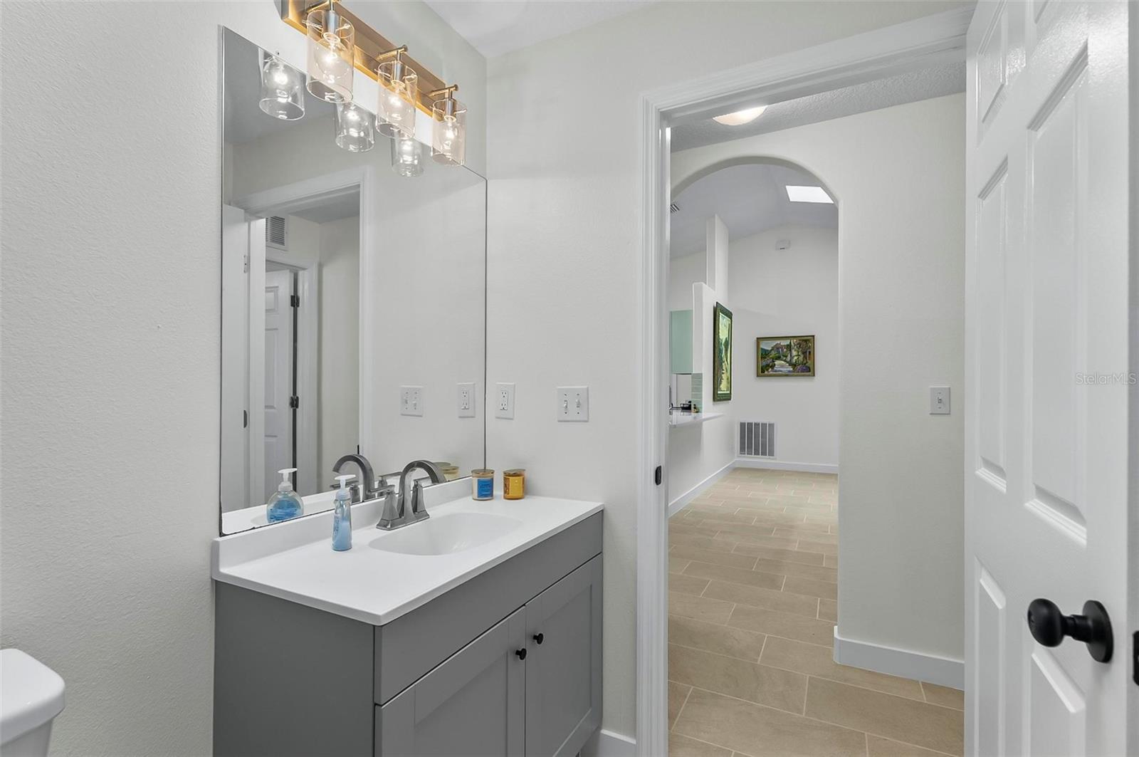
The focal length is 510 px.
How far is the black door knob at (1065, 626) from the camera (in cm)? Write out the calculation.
Edge pixels: (1028, 629), (1112, 629)
Real span ≈ 10.1 cm
Apparent span = 1112 − 1028 = 84 px
Depth = focal length × real span / apparent span = 510 × 10.1 / 84 = 61.3 cm
